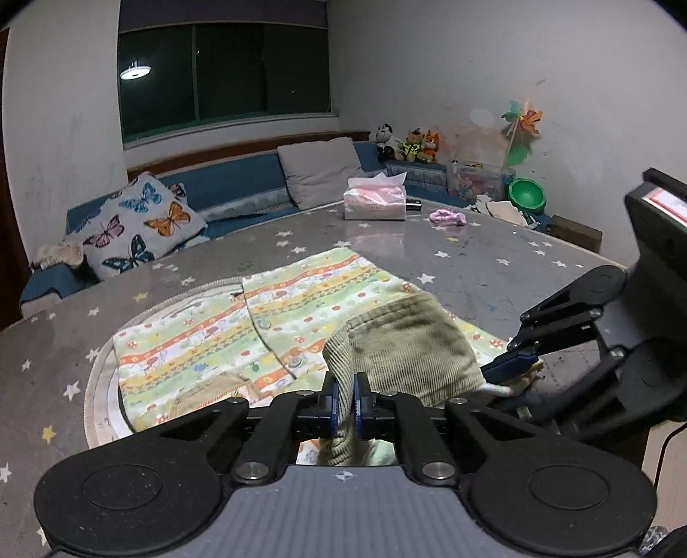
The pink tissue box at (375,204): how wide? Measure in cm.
The pink tissue box at (375,204): about 12.0 centimetres.
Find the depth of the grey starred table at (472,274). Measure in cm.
I'd estimate 39.9 centimetres.
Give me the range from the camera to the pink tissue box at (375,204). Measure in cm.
I'd estimate 58.4 centimetres.
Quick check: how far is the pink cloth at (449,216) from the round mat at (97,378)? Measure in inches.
It's about 23.8 inches.
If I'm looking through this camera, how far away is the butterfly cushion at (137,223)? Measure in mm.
Approximately 1213 millimetres.
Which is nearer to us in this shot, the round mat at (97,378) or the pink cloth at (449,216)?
The round mat, by the look of it.
